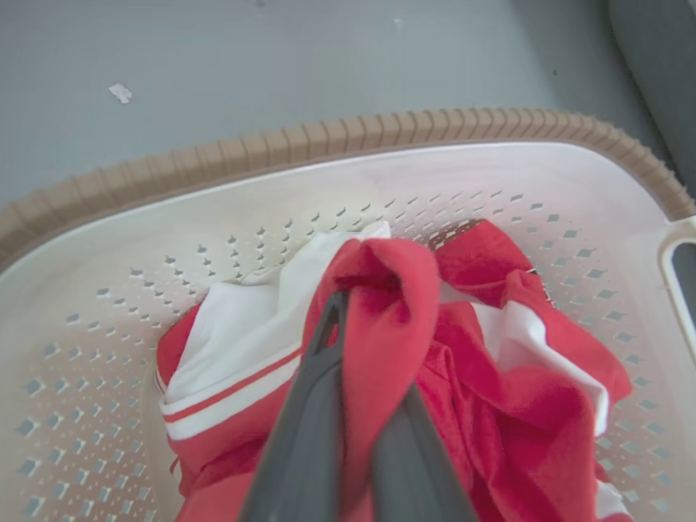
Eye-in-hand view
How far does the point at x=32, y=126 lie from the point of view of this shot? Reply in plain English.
Looks like 26.1 cm.
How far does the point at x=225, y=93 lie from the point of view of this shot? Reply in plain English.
Looks like 25.8 cm.
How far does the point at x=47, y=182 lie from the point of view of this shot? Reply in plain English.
Looks like 25.5 cm.
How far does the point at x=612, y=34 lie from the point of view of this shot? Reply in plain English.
Looks like 38.4 cm.
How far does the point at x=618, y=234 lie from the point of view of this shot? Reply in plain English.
Looks like 16.7 cm.
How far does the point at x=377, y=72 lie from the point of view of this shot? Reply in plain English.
Looks like 26.3 cm.
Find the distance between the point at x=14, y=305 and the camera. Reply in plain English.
It's 12.5 cm away.
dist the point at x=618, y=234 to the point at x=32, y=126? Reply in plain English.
roughly 39.2 cm
